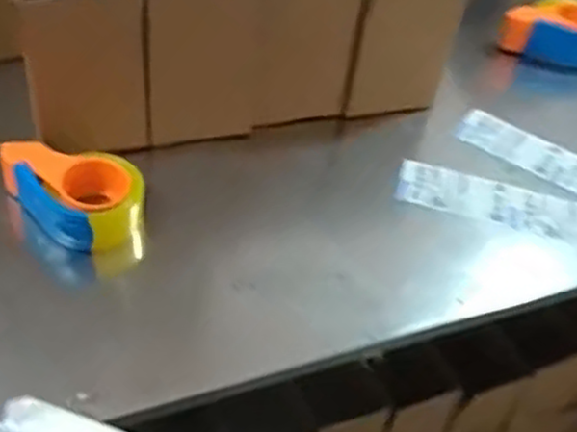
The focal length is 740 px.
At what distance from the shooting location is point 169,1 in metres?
0.771

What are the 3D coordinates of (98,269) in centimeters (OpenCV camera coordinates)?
(-20.7, 5.8, 79.5)

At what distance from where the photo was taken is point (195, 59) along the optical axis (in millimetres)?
839

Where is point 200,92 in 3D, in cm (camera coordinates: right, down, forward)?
(-10.6, -14.8, 87.7)

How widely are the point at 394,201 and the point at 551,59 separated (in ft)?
1.282

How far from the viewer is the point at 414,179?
0.923m

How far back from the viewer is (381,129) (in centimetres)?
100.5

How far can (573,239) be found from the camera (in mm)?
886

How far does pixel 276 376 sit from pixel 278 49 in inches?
15.20

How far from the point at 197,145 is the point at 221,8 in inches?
7.63

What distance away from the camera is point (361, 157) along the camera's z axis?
1.013 metres

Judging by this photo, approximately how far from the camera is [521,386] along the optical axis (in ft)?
3.718

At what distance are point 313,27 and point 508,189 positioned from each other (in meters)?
0.308

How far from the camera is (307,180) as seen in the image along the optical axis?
3.324ft

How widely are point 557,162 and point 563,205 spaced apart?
0.076 metres

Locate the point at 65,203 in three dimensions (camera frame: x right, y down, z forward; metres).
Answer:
(-0.241, -0.014, 0.781)

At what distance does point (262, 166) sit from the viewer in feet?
3.232
